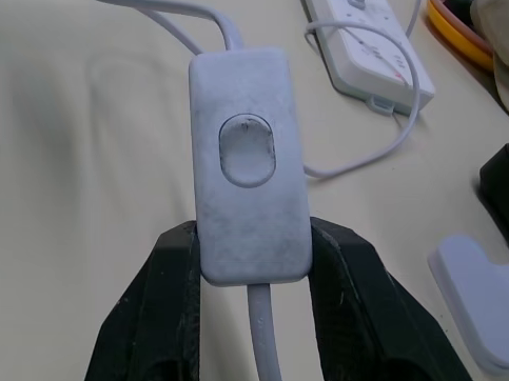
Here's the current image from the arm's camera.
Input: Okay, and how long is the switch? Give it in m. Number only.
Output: 0.016
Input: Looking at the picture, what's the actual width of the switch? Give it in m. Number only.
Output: 0.012
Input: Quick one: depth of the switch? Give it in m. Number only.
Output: 0.089
